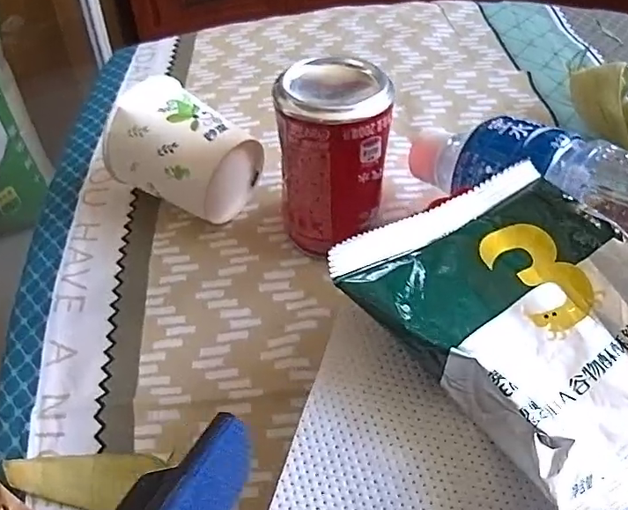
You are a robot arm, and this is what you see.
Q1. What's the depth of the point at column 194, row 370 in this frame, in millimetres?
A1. Around 256 mm

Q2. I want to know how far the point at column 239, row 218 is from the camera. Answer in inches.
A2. Around 12.6 in

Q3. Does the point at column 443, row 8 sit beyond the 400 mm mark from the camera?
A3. Yep

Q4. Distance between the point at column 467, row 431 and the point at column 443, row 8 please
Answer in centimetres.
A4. Around 44.3 cm

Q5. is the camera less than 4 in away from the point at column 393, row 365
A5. Nope

